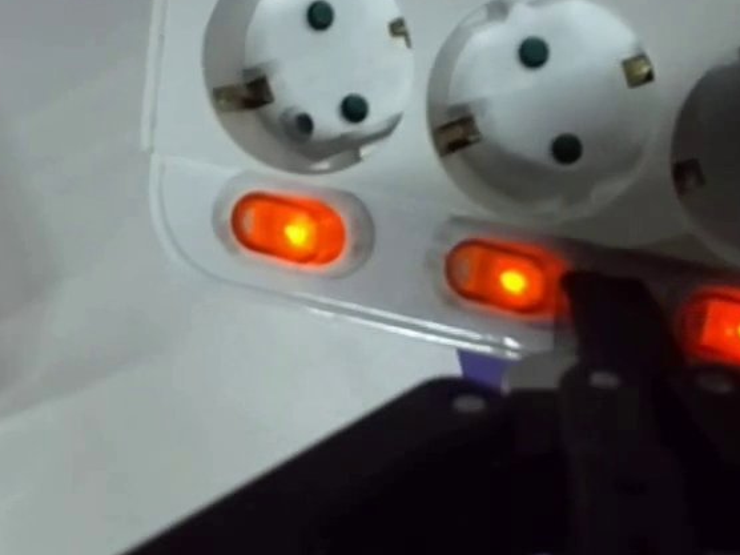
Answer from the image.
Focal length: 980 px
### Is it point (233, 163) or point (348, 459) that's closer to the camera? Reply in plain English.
Point (348, 459).

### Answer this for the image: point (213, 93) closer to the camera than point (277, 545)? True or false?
false

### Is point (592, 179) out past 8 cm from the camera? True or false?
true

